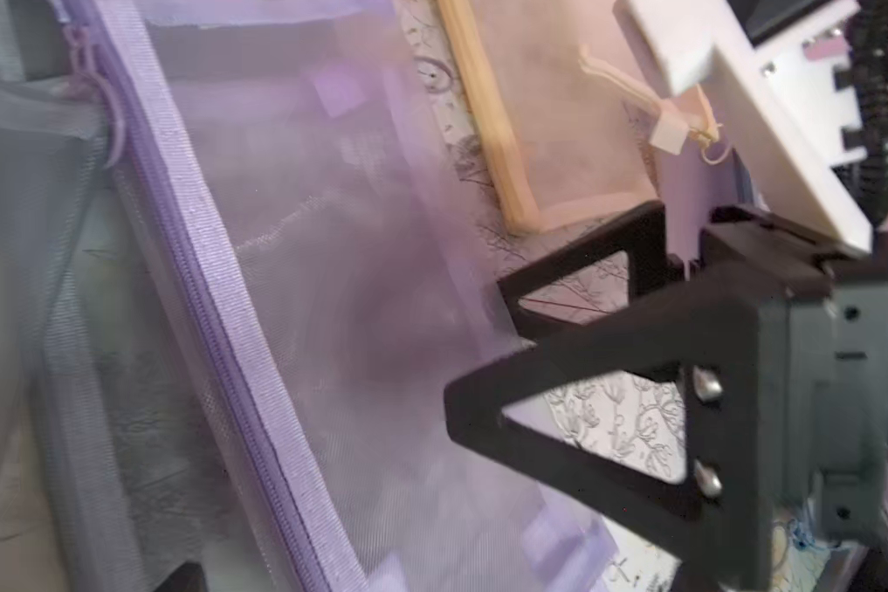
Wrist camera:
After going 8 inches forward, am I still short of the pouch at (319, 252)? (yes/no)
no
Where does the pouch at (319, 252) sit laterally compared with the fingertips?
left 1.7 inches
